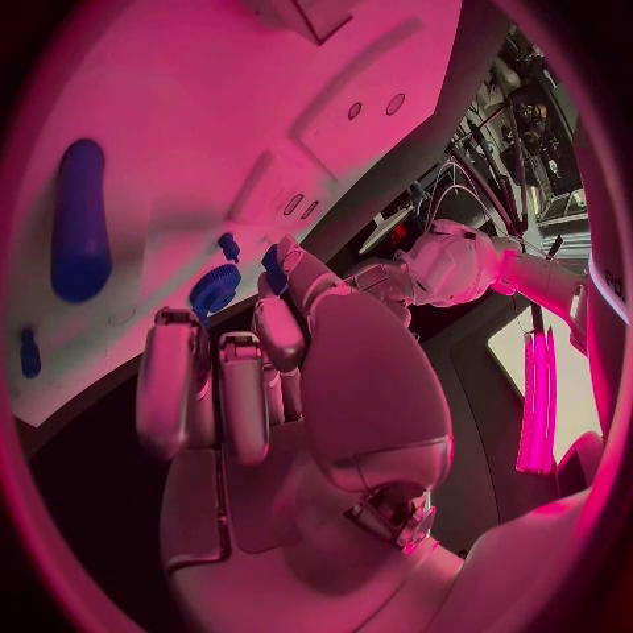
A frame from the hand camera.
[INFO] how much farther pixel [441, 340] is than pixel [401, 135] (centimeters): 217.4
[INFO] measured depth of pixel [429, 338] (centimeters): 253.3
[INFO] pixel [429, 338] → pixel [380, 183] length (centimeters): 291.1
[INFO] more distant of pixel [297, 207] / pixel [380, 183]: pixel [380, 183]
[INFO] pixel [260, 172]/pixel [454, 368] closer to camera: pixel [260, 172]
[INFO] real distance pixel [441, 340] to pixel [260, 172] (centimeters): 306.1
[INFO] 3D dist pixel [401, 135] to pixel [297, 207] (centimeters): 15.9
